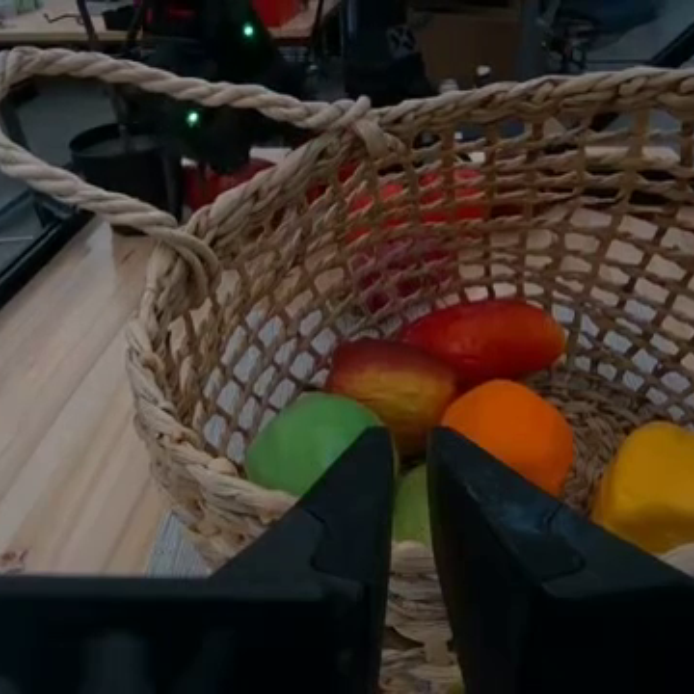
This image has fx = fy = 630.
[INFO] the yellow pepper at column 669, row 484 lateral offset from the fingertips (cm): right: 13.3
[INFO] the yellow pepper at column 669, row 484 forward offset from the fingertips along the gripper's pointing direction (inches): 6.2
